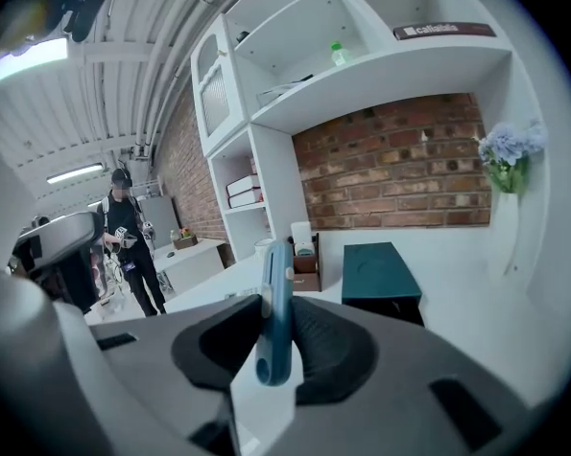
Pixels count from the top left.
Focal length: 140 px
**Which is closer: the surface at 150,302, the surface at 401,134?
(A) the surface at 401,134
(B) the surface at 150,302**
A

**If I'm looking through this camera, how far away is the surface at 193,169?
(A) 0.636 meters
(B) 2.647 meters
(C) 1.298 meters
(D) 5.401 meters**
C

**Length of the straight line joining the surface at 383,239 and the surface at 150,302?
(A) 7.176 meters
(B) 1.973 meters
(C) 3.763 meters**
B

**Straight-line distance, the surface at 193,169 to the surface at 401,134?
(A) 0.900 meters
(B) 3.113 meters
(C) 5.788 meters
(D) 1.674 meters**
D

**Tell me if the surface at 328,180 is beyond 0.3 meters from the camera.
(A) Yes
(B) No**
A

**Could you estimate how far the surface at 181,257 is from the camera?
(A) 0.541 meters
(B) 0.284 meters
(C) 1.031 meters**
C

